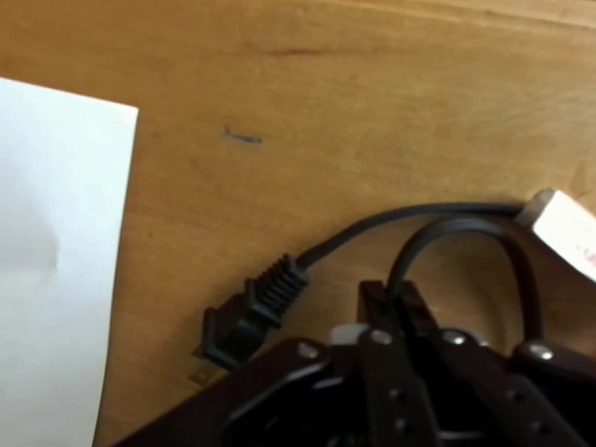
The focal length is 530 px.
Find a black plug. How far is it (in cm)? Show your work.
Position in the image: (238, 323)
Endpoints: (201, 353), (307, 275)
Size in pixels = sqrt((307 - 201)^2 + (353 - 275)^2) = 132 px
Actual size ≈ 4.6 cm
Distance from the camera = focal length * actual size / size in pixels = 530 * 4.6 / 132 = 18.5 cm
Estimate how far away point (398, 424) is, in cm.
8.9
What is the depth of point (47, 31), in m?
0.200
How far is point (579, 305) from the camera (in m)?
0.178
